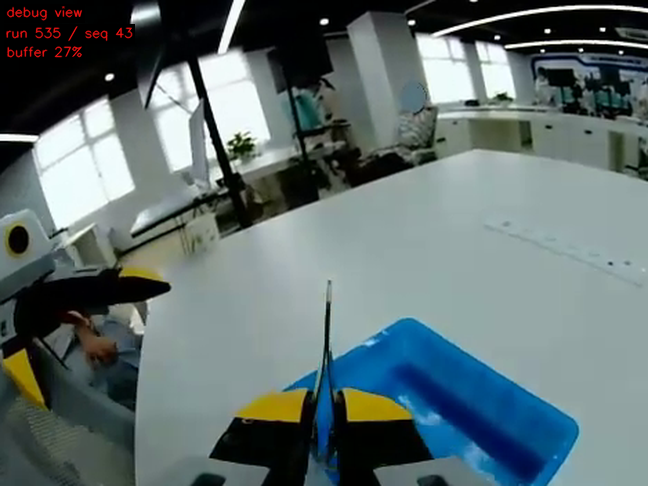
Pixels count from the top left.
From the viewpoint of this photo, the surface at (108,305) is 19.9cm away.
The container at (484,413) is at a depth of 16.1cm.
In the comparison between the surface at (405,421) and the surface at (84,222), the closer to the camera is the surface at (405,421).
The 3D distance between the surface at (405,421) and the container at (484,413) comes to 14.4cm.
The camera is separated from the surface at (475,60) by 451.3cm.
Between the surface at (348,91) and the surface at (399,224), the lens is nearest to the surface at (399,224).
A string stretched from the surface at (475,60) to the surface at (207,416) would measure 667.1cm.
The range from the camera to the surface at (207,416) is 23.1cm.
